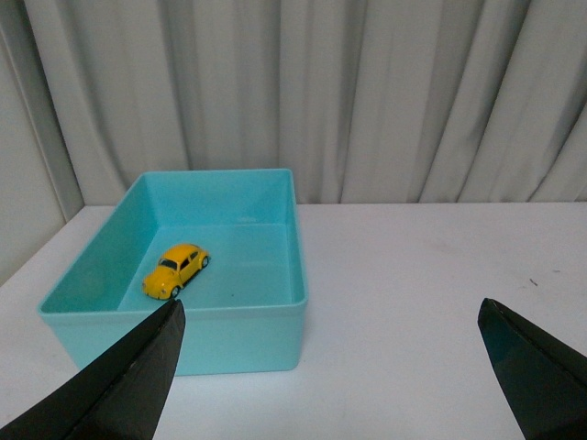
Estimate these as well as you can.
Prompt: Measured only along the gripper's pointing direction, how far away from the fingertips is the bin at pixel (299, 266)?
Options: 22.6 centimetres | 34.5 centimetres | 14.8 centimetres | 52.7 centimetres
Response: 22.6 centimetres

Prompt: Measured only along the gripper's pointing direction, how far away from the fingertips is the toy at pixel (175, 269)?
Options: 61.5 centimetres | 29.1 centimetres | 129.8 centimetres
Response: 29.1 centimetres

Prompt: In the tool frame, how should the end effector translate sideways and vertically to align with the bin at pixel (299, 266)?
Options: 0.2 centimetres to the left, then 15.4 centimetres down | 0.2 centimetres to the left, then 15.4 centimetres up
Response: 0.2 centimetres to the left, then 15.4 centimetres down

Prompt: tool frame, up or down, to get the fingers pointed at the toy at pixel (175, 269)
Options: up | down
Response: down

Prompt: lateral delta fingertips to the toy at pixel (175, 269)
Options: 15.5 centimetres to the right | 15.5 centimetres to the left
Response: 15.5 centimetres to the left

